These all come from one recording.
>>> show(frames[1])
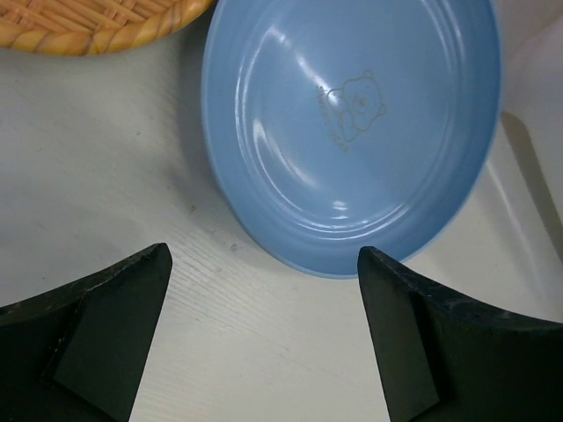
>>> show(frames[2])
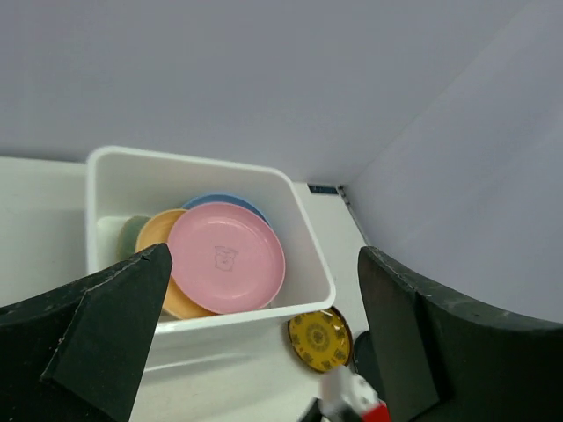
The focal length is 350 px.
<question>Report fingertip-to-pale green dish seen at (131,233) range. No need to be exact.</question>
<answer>approx. 0.45 meters</answer>
